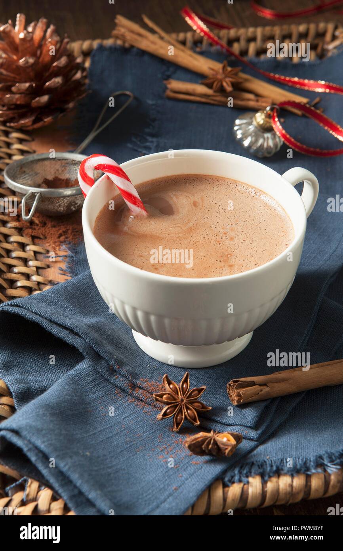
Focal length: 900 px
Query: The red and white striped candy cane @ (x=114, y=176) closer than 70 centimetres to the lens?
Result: Yes
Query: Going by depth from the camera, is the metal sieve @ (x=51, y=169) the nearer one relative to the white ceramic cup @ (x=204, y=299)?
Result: No
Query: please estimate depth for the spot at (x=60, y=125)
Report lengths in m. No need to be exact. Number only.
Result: 0.59
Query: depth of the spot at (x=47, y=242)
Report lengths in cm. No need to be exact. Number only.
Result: 51
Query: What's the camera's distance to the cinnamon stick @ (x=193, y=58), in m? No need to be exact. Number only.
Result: 0.61
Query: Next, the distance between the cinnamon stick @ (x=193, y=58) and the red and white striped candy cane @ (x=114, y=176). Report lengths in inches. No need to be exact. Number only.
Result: 8
